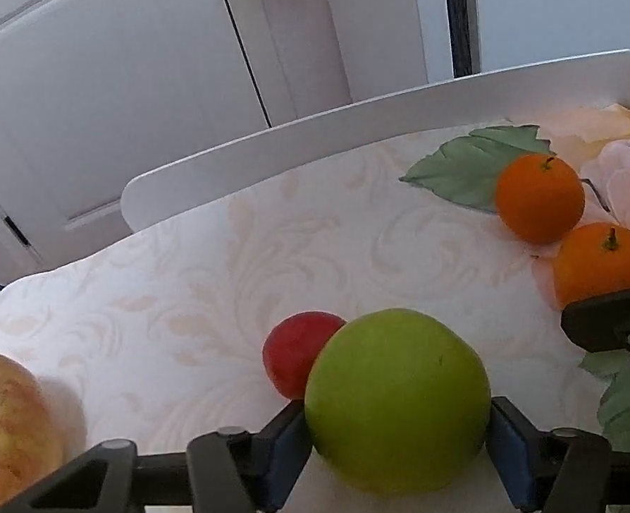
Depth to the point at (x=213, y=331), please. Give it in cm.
Approximately 21.7 cm
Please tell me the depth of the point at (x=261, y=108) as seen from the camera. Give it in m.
Approximately 1.186 m
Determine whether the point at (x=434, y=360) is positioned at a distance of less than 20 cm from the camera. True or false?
True
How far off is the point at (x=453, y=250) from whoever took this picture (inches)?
Approximately 8.4 in
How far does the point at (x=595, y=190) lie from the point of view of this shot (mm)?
Approximately 213 mm
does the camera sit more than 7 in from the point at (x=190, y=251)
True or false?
True
